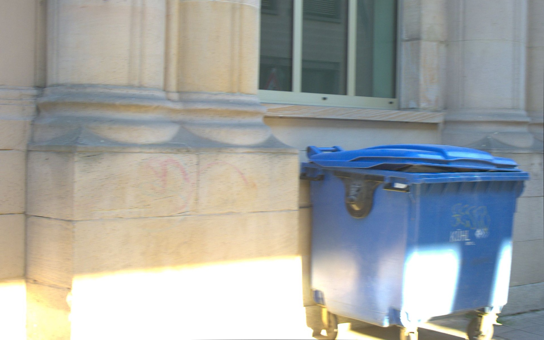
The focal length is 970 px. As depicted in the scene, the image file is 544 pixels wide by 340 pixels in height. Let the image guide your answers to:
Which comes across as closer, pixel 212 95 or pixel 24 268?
pixel 24 268

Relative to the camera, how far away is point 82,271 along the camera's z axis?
496 centimetres

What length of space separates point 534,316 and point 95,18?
439 cm

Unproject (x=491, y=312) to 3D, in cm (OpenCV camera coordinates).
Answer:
(147, 96, 645)

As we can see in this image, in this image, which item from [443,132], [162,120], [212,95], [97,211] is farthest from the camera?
[443,132]

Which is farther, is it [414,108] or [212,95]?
[414,108]

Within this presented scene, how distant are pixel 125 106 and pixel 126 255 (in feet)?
2.63

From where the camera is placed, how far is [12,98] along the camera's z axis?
533 centimetres

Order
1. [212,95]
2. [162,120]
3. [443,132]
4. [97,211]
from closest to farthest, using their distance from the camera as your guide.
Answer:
[97,211] < [162,120] < [212,95] < [443,132]

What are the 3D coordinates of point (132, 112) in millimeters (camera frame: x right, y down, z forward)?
(-744, -289, 5228)

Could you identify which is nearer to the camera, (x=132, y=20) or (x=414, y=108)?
(x=132, y=20)

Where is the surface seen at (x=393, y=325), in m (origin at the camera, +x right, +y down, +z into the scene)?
(0.77, 0.99, 6.08)

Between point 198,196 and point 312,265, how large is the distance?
1447mm

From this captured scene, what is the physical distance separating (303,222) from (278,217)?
20 cm

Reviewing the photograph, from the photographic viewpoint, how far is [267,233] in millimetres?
5828

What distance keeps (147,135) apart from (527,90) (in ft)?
12.2

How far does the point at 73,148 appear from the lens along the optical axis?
16.8ft

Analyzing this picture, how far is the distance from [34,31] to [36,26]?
0.03 meters

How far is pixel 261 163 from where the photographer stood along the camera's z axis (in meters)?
5.74

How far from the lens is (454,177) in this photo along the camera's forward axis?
6.03 meters

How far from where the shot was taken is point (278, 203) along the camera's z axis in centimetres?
585

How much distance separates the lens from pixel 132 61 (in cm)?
524

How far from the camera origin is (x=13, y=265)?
527cm
